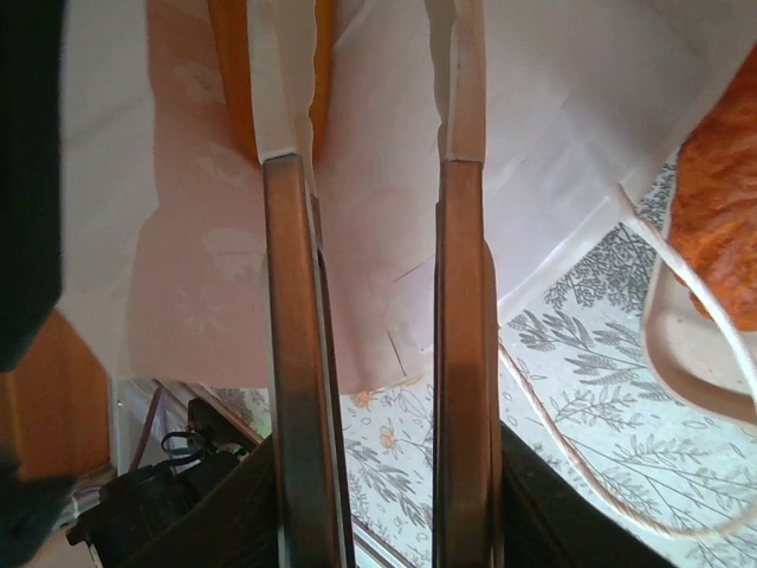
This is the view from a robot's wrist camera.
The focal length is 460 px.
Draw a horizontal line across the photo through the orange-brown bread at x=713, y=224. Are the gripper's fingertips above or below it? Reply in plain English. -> In the photo, the gripper's fingertips are below the orange-brown bread at x=713, y=224.
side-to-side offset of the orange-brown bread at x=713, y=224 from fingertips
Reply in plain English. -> I'd say 11.7 centimeters right.
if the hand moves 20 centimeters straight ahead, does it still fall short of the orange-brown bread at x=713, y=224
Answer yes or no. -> no
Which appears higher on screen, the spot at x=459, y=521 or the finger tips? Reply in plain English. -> The finger tips are higher in the picture.
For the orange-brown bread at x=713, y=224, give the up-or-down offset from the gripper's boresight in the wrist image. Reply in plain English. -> Shift 1.9 centimeters up to line up.
